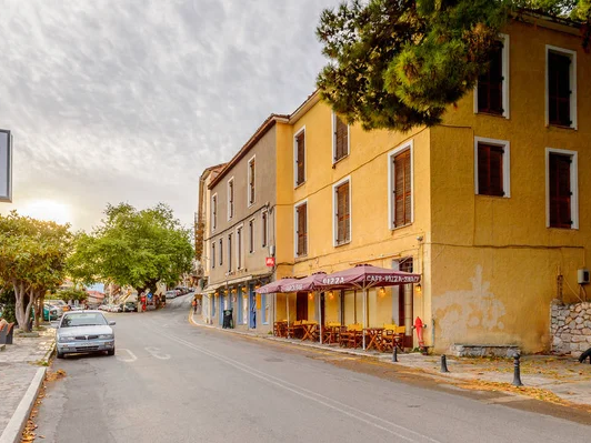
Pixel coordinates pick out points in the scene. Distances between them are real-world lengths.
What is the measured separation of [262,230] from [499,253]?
16.8 meters

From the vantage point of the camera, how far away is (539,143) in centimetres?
1966

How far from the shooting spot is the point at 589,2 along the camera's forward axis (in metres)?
16.0

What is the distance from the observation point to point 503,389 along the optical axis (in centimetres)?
1159

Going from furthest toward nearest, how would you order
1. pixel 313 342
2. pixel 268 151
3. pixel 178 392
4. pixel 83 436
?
pixel 268 151 > pixel 313 342 > pixel 178 392 > pixel 83 436

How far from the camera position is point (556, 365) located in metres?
15.6

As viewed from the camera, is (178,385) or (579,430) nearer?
(579,430)

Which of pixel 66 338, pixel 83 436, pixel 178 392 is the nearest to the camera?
pixel 83 436

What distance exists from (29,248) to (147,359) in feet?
24.6

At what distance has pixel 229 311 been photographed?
38.8 metres

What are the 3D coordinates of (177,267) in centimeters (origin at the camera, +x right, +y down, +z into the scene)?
(-1505, 579, 7459)

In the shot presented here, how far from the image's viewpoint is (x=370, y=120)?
1331 cm

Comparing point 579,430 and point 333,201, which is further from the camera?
point 333,201

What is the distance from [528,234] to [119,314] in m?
52.5

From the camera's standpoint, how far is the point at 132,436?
7.48 metres

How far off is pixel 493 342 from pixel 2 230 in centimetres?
2320

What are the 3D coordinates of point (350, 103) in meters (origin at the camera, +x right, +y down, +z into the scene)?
(1.27, -2.72, 13.52)

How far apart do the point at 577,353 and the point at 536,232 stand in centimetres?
397

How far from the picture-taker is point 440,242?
59.3 feet

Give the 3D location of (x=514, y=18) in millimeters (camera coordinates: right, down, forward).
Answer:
(6331, -5866, 16854)

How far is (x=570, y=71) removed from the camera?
20.5m

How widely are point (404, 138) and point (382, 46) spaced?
22.5 feet

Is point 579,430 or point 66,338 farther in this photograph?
point 66,338
